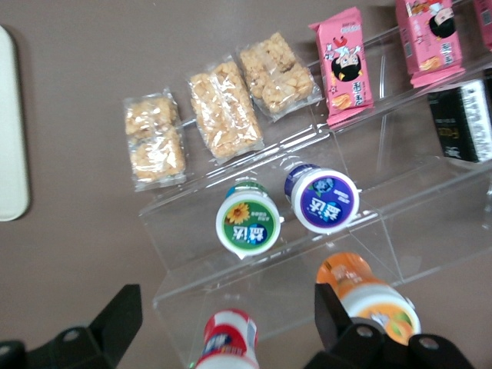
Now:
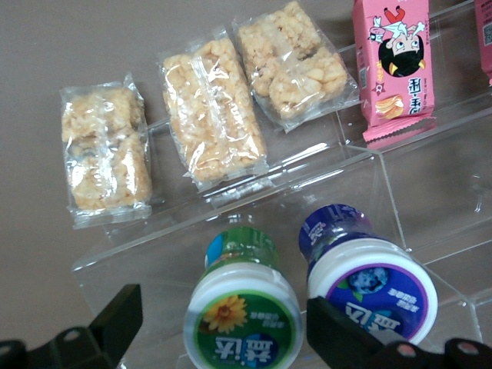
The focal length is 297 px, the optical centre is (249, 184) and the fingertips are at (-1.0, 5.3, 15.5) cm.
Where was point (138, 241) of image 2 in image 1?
[181, 194]
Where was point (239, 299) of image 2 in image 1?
[245, 204]
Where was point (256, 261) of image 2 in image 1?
[255, 189]
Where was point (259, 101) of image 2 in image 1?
[256, 101]
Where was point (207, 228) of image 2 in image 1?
[225, 185]
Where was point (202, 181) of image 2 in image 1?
[220, 157]
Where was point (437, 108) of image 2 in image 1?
[378, 101]
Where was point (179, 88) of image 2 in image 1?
[201, 95]
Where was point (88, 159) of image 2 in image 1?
[143, 145]
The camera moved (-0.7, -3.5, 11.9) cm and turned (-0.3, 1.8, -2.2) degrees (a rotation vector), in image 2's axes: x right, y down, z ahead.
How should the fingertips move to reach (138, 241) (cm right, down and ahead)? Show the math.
Match in image 1: (181, 194)
Lens distortion: small
Without the rotation = (181, 194) rotated by (0.3, -1.8, 2.2) degrees = (171, 190)
Disparity in y = 190 - 241 = -51 px
Pixels from centre = 190 - 184 = 6 px
Depth = (focal length * move down - pixels from centre * move ahead) / disparity = (297 * (-3.5) - 6 * 11.9) / (-51) = (-1039.5 - 71.4) / (-51) = -1110.9 / (-51) = 21.8 cm
Right of the camera = (x - centre x) * depth / focal length = (138 - 249) * 21.8 / 297 = -8.1 cm
Down from the camera = (y - centre y) * depth / focal length = (241 - 184) * 21.8 / 297 = 4.2 cm
From the fingertips = (right, down, depth) - fingertips = (-8.1, 4.2, 21.8) - (-1.0, 5.3, 15.5) = (-7.1, -1.1, 6.3) cm
Between the fingers? no
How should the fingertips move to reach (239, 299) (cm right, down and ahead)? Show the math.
Match in image 1: (245, 204)
Lens distortion: small
Without the rotation = (245, 204) rotated by (0.3, -1.8, 2.2) degrees = (235, 202)
Disparity in y = 202 - 299 = -97 px
Pixels from centre = 202 - 184 = 18 px
Depth = (focal length * move down - pixels from centre * move ahead) / disparity = (297 * (-3.5) - 18 * 11.9) / (-97) = (-1039.5 - 214.2) / (-97) = -1253.7 / (-97) = 12.9 cm
Right of the camera = (x - centre x) * depth / focal length = (239 - 249) * 12.9 / 297 = -0.4 cm
Down from the camera = (y - centre y) * depth / focal length = (299 - 184) * 12.9 / 297 = 5.0 cm
From the fingertips = (right, down, depth) - fingertips = (-0.4, 5.0, 12.9) - (-1.0, 5.3, 15.5) = (0.6, -0.3, -2.6) cm
Between the fingers? maybe
